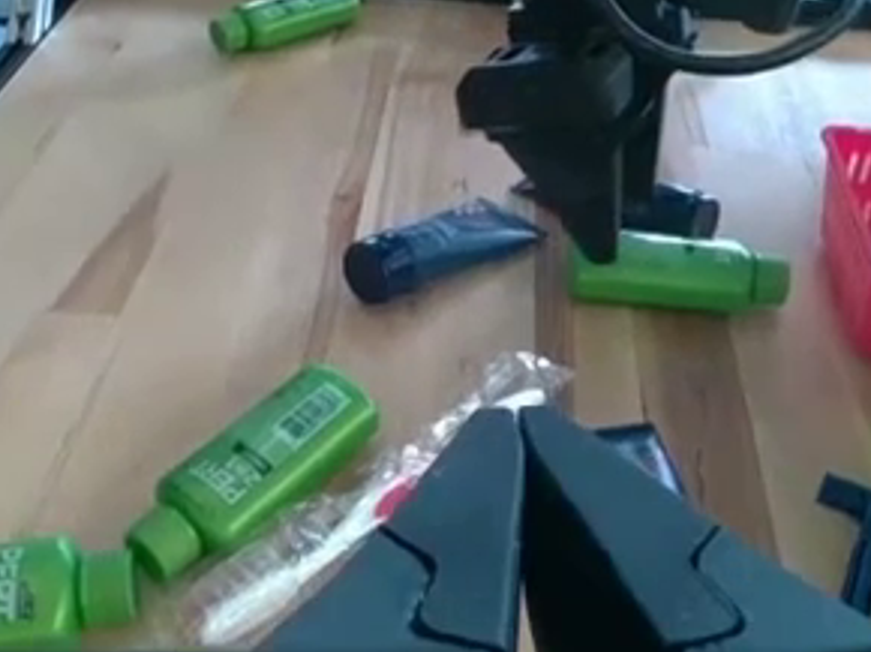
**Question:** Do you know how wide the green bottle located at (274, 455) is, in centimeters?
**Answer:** It measures about 3.3 centimeters.

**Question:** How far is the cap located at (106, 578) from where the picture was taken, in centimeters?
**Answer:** 30.2 centimeters, roughly.

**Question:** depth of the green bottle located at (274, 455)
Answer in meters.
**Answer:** 0.338 meters, roughly.

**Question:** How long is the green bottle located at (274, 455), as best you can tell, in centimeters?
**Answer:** About 9.7 centimeters, I think.

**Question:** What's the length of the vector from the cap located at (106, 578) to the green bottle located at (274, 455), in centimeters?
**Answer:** 6.7 centimeters

